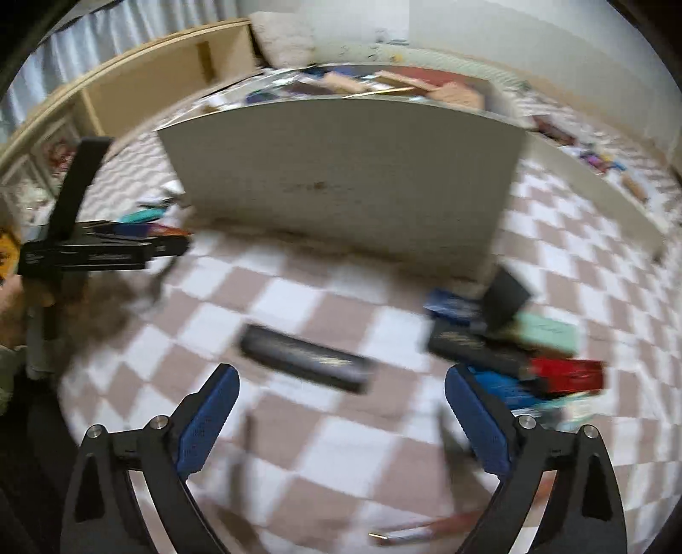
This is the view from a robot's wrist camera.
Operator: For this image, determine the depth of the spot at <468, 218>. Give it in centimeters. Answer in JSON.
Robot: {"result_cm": 12.9}
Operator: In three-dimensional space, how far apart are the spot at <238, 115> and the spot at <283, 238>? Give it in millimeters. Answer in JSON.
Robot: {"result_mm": 100}
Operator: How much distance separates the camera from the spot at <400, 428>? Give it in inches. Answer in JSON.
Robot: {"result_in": 4.6}
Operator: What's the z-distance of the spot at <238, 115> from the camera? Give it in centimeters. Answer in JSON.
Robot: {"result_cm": 13.1}
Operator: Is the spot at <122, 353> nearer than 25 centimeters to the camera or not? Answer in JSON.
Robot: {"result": true}
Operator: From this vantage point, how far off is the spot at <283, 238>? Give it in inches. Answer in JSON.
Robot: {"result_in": 7.8}
